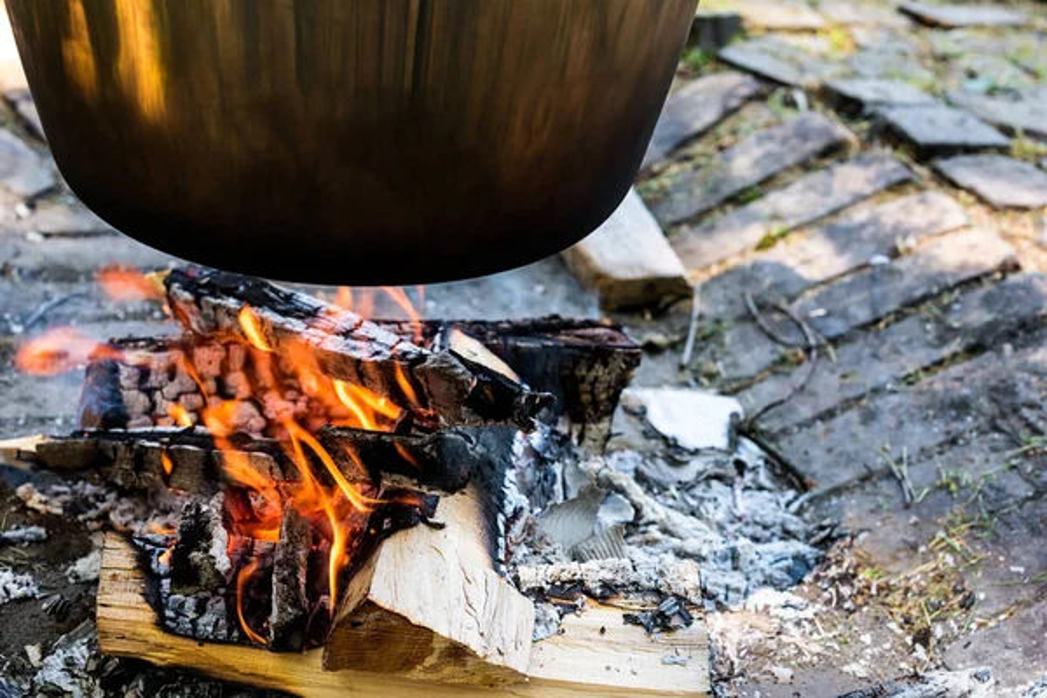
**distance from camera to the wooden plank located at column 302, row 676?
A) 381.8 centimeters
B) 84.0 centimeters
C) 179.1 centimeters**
B

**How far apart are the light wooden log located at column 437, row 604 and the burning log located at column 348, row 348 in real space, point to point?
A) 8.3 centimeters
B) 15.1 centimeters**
B

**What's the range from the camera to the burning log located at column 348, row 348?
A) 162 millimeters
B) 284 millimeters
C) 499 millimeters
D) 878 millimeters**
D

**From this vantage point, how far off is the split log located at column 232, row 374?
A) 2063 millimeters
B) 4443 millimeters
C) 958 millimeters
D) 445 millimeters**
C

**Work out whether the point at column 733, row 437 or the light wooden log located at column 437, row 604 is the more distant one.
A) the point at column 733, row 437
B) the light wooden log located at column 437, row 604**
A

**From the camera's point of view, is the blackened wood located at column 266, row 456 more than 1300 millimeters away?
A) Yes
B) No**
B

